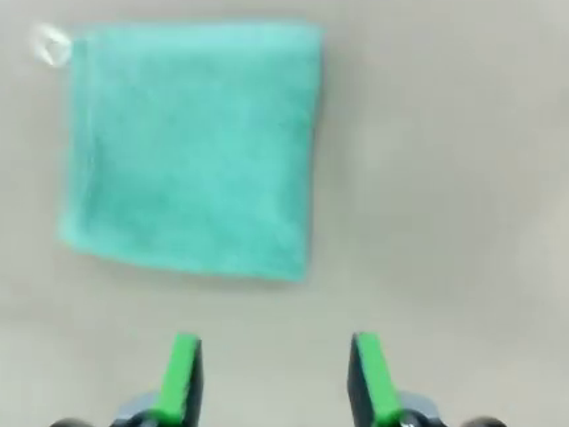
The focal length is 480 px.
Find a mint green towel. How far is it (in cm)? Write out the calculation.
Pixel: (192, 114)
Endpoints: (182, 270), (198, 24)
Size in the image = √((198 − 182)² + (270 − 24)²) = 247 px
Real size ≈ 17.6 cm
Depth = focal length × real size ÷ size in the image = 480 × 17.6 ÷ 247 = 34.2 cm
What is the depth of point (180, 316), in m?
0.36
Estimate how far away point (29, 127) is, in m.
0.34
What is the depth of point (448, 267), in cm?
33.2
